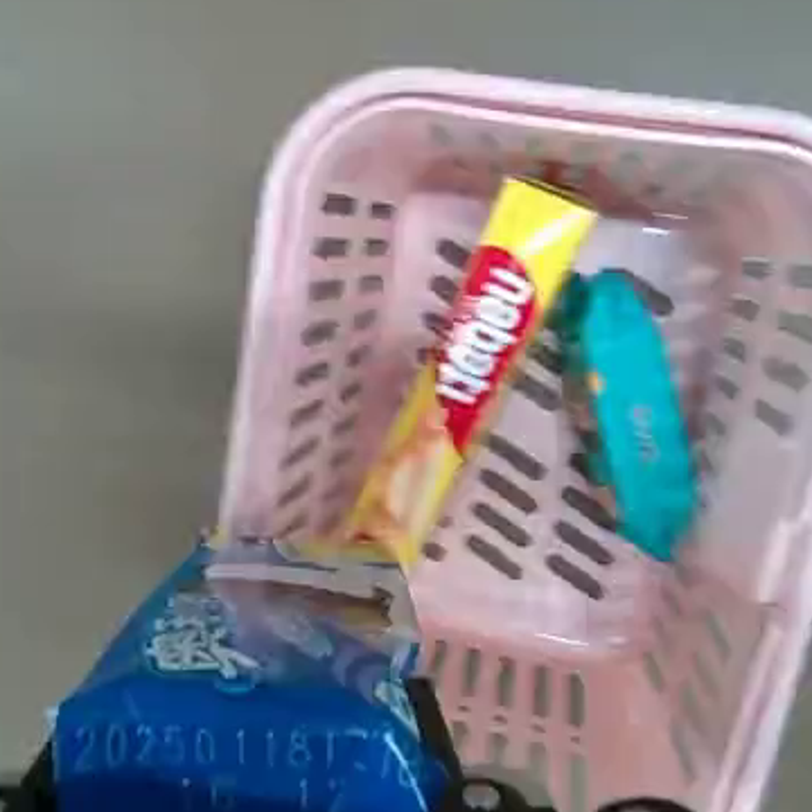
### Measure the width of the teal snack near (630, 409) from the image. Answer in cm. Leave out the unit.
3.7

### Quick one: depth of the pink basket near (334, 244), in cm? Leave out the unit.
33.3

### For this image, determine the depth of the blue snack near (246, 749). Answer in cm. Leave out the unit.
11.8

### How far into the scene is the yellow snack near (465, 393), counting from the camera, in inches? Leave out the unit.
13.7

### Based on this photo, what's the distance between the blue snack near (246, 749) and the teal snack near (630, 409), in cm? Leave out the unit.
30.5

